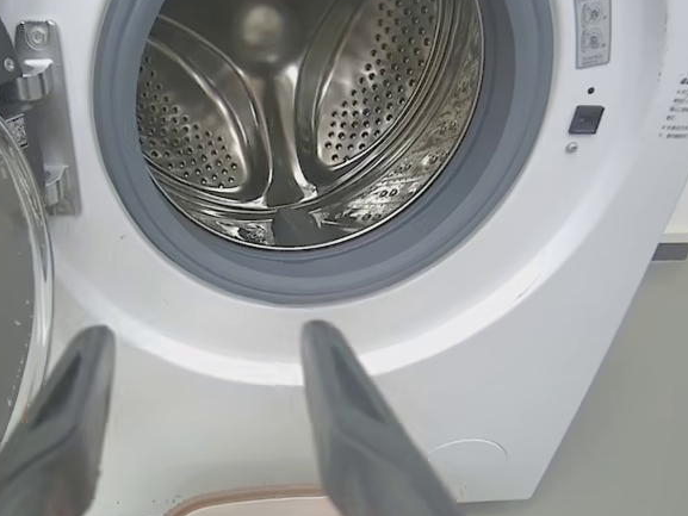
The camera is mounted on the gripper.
* **range to the spot at (x=391, y=66):** 74.2 centimetres.
* **the spot at (x=113, y=219) distance to camera:** 45.1 centimetres.
* **the spot at (x=640, y=324) minus the spot at (x=271, y=135) depth:** 31.7 centimetres.
* **the spot at (x=422, y=391) distance to camera:** 59.5 centimetres.
* **viewer distance to the spot at (x=273, y=343):** 54.5 centimetres.
* **the spot at (x=612, y=283) camera distance:** 57.3 centimetres.
* **real distance the spot at (x=271, y=135) to the spot at (x=113, y=219):** 41.4 centimetres.
* **spatial distance the spot at (x=640, y=324) to the spot at (x=273, y=343):** 84.7 centimetres.
